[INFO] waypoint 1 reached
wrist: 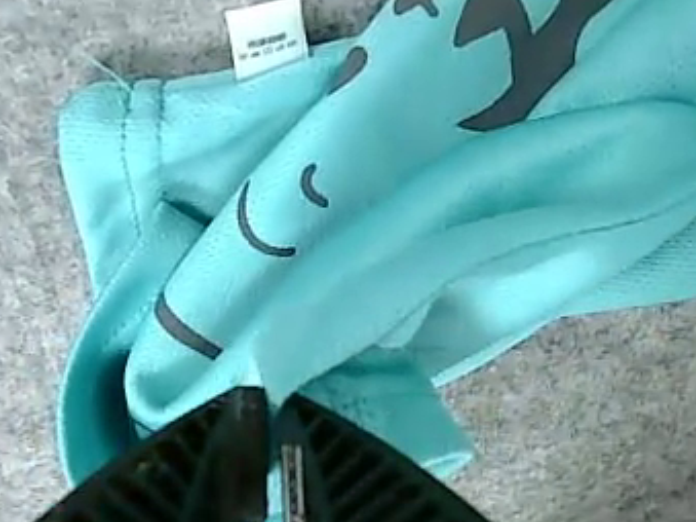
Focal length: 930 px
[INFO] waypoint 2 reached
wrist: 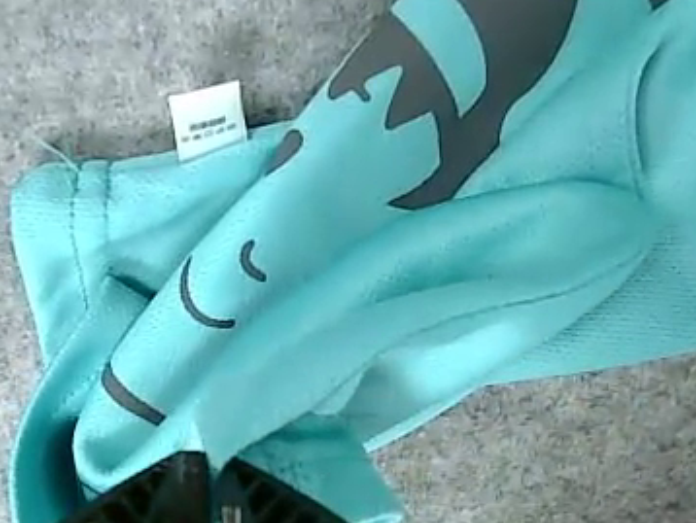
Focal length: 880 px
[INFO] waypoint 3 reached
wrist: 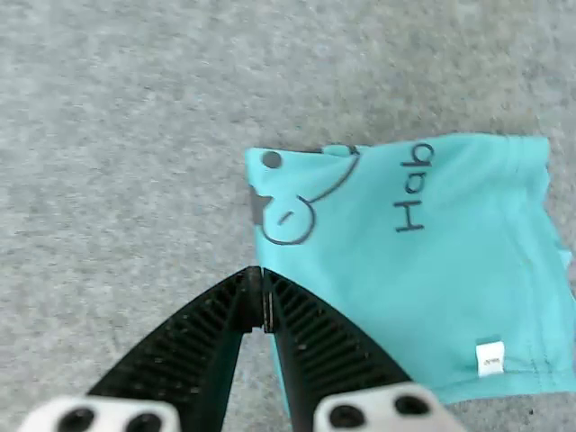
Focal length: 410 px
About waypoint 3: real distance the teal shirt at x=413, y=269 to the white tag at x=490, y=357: 6.2 centimeters
